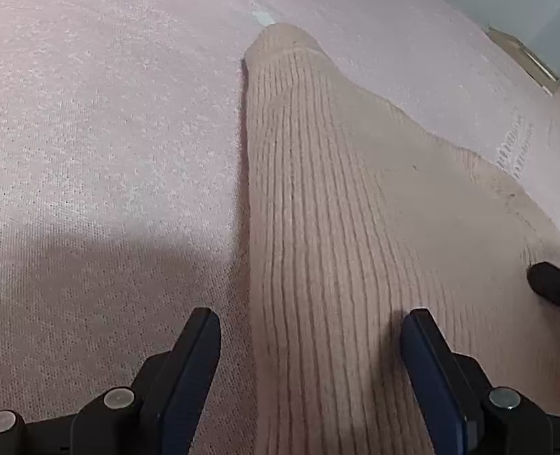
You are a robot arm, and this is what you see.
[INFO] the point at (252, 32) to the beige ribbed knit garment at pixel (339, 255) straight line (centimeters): 28.4
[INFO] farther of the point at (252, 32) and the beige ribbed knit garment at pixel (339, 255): point at (252, 32)
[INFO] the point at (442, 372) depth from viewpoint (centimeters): 8.3
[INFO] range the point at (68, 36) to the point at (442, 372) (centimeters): 28.5
